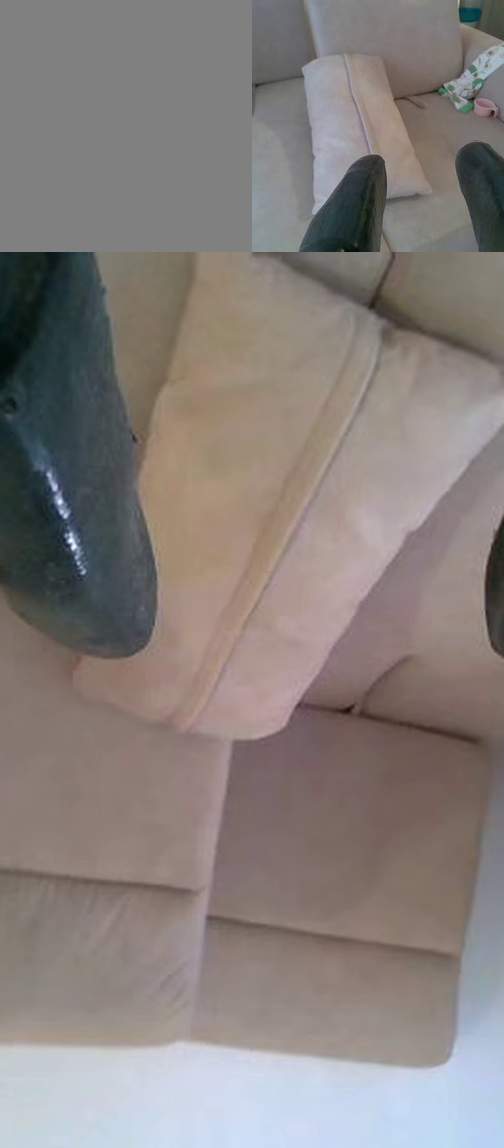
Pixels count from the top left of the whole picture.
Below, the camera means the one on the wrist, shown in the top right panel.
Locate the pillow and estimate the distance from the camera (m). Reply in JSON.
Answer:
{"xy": [360, 127], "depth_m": 0.683}

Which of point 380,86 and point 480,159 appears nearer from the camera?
point 480,159

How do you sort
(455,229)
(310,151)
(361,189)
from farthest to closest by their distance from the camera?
(310,151)
(455,229)
(361,189)

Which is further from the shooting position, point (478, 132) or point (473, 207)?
point (478, 132)

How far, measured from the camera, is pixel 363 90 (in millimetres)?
791

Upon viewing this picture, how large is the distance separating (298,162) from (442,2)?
780 mm

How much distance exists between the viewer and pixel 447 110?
97.7cm

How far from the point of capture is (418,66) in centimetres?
103.2

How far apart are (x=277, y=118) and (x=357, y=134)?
1.428 feet

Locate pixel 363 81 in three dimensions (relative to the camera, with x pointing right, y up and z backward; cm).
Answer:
(-4.5, 13.3, -81.5)

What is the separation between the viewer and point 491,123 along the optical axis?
915 millimetres

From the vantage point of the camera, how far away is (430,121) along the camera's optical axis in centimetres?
92.3

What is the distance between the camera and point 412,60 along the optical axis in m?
1.018

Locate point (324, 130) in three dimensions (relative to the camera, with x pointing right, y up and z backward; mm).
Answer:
(-138, -13, -703)

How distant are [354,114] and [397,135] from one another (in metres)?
0.128

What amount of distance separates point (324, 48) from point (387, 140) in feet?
1.441

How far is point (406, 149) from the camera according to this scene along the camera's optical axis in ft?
2.257

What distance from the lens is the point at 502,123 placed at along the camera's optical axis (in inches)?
36.19
